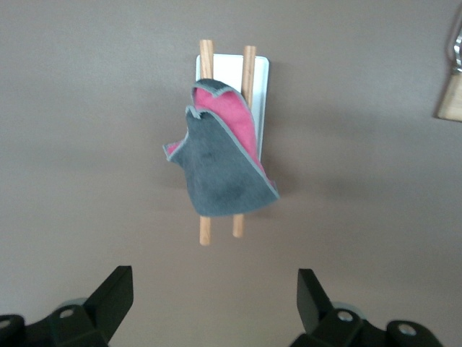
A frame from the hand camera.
Estimate how much forward motion is left before the fingertips draw level with the cloth at pixel column 228, row 182. (Unit: inches) Leave out the unit.
7

Would the tool's pointing direction hit within 0.8 in of the cloth at pixel column 228, row 182?
No.

